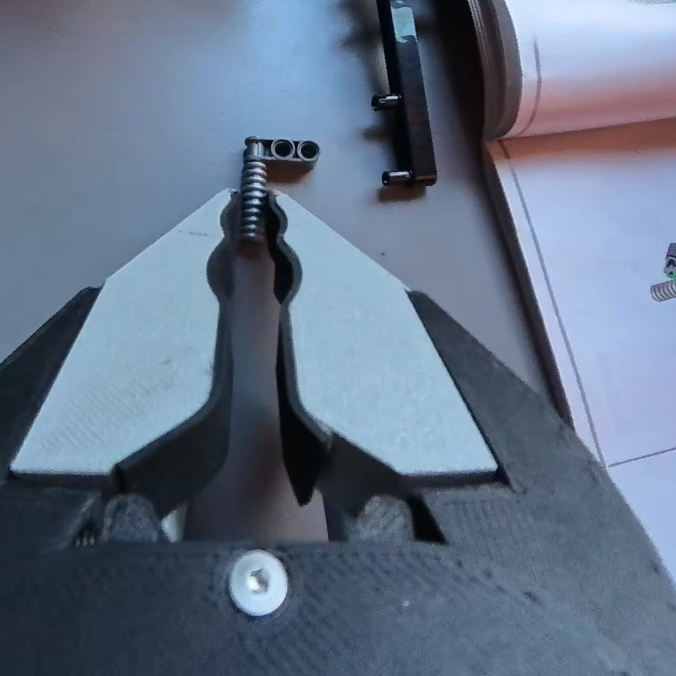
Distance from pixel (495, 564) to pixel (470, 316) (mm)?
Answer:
105
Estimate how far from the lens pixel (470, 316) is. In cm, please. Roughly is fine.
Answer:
16
